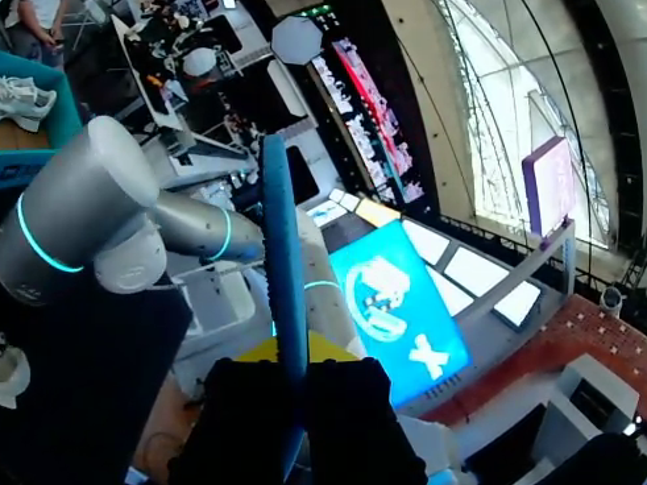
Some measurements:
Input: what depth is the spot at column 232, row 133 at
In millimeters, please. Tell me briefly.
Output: The z-distance from the camera to the spot at column 232, row 133 is 5710 mm.
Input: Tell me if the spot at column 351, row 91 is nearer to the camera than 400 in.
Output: yep
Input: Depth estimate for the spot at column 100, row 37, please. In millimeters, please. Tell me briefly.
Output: The camera is separated from the spot at column 100, row 37 by 1434 mm.
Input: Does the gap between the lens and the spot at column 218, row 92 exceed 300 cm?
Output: yep
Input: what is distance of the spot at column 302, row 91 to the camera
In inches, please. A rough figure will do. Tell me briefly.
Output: Measured from the camera, the spot at column 302, row 91 is 251 in away.
